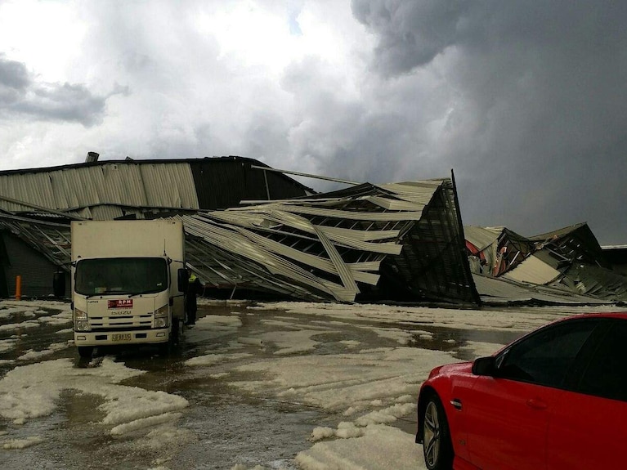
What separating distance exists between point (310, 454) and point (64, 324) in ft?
52.7

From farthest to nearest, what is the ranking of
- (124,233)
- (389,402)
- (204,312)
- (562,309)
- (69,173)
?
(69,173) > (562,309) > (204,312) > (124,233) > (389,402)

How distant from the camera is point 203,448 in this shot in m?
6.00

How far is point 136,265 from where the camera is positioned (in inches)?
499

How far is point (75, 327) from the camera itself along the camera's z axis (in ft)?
38.7

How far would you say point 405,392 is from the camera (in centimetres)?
837

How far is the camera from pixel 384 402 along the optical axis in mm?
7835

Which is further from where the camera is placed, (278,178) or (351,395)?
(278,178)

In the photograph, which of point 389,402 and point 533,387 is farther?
point 389,402

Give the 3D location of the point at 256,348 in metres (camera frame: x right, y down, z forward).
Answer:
(-1.27, 2.52, 13.35)

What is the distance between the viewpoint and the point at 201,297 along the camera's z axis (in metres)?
32.3

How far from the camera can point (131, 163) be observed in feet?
145

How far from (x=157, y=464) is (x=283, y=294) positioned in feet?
81.9

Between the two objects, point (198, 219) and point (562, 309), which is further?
point (198, 219)

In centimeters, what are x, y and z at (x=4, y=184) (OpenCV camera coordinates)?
(-2128, -349, 4129)

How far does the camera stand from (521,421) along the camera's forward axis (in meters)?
3.76

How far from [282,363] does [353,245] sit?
20311 millimetres

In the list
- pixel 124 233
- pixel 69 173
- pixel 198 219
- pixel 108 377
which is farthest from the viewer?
pixel 69 173

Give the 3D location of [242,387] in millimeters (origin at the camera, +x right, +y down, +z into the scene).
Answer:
(-1078, 2304, 9129)

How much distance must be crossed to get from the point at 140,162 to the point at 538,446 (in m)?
43.7

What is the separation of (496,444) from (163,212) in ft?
136

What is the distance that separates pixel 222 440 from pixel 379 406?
7.37 feet

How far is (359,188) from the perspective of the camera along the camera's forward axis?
1389 inches
